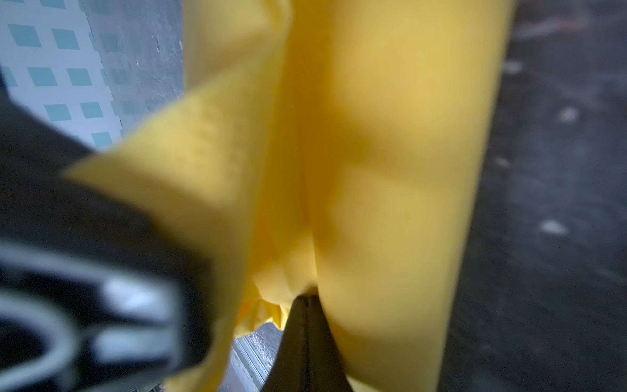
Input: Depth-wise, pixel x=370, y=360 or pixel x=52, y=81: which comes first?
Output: Pixel x=370, y=360, it seems.
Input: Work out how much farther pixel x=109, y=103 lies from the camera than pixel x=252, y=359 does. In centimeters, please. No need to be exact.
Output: It's 28 cm deeper.
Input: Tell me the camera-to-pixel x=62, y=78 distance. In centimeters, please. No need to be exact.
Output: Looks like 43 cm.
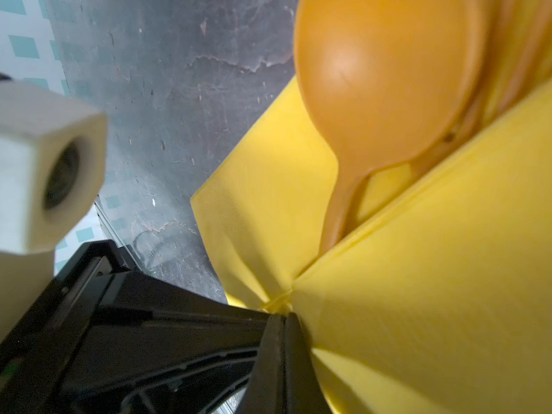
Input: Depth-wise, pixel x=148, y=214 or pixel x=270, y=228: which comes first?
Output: Pixel x=270, y=228, it seems.
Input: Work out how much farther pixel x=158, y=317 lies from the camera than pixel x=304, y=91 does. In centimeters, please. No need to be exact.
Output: It's 4 cm deeper.
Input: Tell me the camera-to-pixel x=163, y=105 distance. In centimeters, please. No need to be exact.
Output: Looks like 15 cm.
